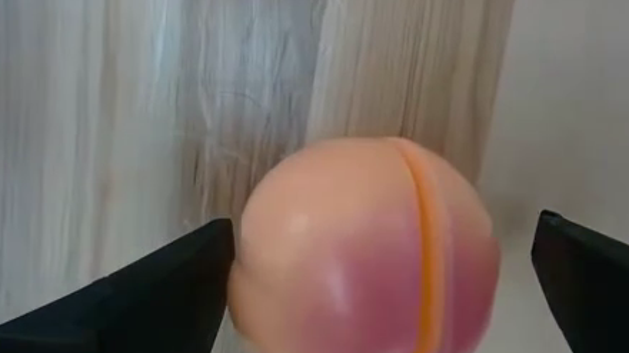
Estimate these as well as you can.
Prompt: The orange toy fruit at (x=363, y=282): nearer than 1.9 inches to the end effector's fingertips?
Response: Yes

